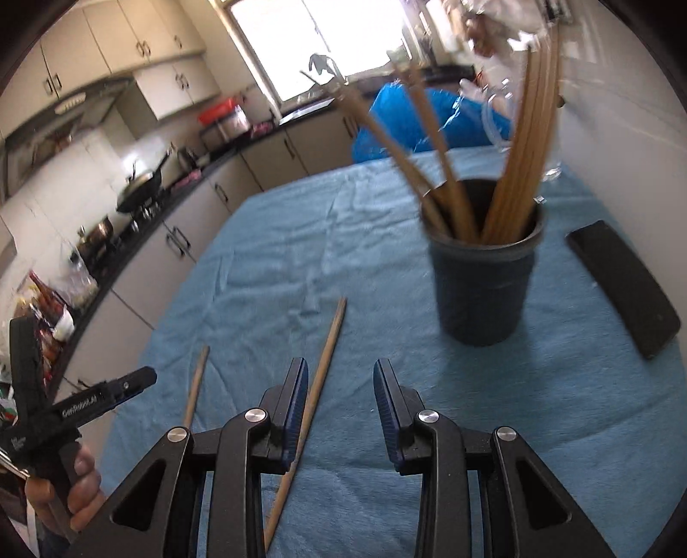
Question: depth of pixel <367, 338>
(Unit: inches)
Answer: 8.9

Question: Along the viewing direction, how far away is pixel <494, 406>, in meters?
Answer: 0.147

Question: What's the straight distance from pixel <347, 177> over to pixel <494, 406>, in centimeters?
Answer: 45.1

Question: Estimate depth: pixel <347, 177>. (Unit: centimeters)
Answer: 46.8

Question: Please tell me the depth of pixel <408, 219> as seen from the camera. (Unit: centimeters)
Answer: 31.3

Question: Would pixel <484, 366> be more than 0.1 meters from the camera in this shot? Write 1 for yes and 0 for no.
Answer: 1

